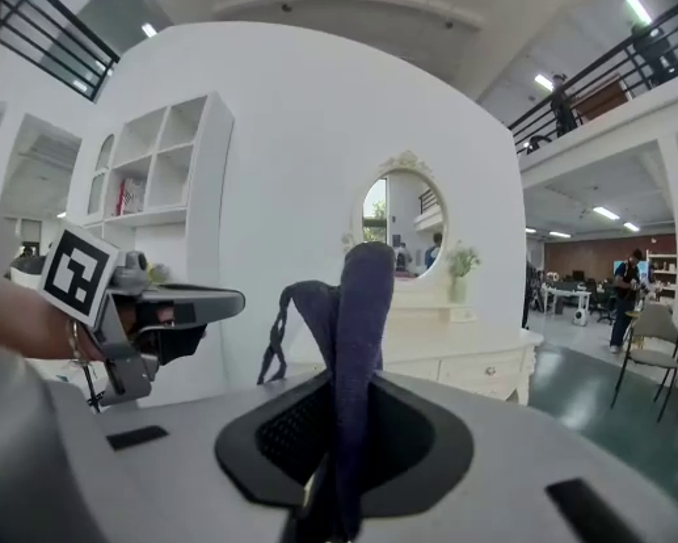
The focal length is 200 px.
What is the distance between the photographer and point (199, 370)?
31.11 inches

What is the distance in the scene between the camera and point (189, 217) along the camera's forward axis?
72.9 centimetres

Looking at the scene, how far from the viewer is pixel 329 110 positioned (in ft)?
3.075

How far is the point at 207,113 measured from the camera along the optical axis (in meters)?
0.707

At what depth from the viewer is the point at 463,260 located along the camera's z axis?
866mm

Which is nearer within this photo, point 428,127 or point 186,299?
point 186,299

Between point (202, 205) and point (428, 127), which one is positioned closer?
point (202, 205)

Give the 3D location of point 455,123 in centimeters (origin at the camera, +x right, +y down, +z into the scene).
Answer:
(72.9, -93.9, 95.6)

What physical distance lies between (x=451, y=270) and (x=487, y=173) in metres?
0.687

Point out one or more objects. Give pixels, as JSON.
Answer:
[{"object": "oval mirror", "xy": [399, 228]}]

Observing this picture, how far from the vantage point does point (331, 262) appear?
994 mm

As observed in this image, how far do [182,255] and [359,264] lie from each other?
1.258 m

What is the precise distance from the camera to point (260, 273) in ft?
3.261

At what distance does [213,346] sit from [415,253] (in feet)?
3.918

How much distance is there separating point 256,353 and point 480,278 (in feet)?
4.428

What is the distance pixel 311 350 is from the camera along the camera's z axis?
605 mm

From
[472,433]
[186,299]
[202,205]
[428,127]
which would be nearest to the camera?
[472,433]

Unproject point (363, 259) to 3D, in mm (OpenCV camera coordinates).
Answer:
(13, -6, 100)
